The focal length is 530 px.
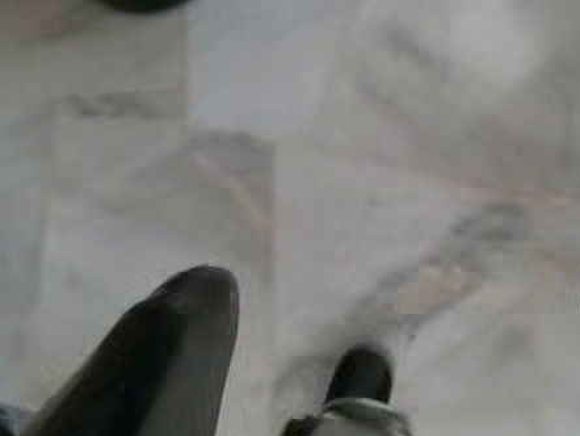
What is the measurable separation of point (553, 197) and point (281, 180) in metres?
0.352

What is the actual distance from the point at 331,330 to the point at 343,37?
40.4 centimetres

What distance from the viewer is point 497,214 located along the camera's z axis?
25.95 inches

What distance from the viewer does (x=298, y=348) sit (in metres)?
0.665

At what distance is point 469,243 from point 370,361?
0.193m

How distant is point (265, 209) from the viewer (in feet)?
2.323

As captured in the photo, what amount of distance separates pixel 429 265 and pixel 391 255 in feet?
0.162

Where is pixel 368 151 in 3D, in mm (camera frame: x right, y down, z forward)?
(103, -88, 703)

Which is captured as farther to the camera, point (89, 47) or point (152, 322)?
point (89, 47)

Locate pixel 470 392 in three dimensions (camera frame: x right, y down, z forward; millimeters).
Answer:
(218, 210, 620)

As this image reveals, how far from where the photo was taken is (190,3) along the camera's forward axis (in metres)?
0.857

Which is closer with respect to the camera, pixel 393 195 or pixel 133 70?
pixel 393 195

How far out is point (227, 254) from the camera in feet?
2.310

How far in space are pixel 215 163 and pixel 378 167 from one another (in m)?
0.221

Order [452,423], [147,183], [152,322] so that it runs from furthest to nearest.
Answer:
1. [147,183]
2. [452,423]
3. [152,322]

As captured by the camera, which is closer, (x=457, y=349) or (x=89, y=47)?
(x=457, y=349)

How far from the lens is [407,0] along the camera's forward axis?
75.2 centimetres

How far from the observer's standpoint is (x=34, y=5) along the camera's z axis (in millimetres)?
917

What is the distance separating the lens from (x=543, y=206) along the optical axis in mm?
654

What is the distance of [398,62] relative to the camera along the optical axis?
72.9 cm

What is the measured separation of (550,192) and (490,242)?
10.3 centimetres

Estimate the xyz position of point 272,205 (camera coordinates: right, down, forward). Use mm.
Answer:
(-23, -16, 708)

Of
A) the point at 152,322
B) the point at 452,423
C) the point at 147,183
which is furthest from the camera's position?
the point at 147,183
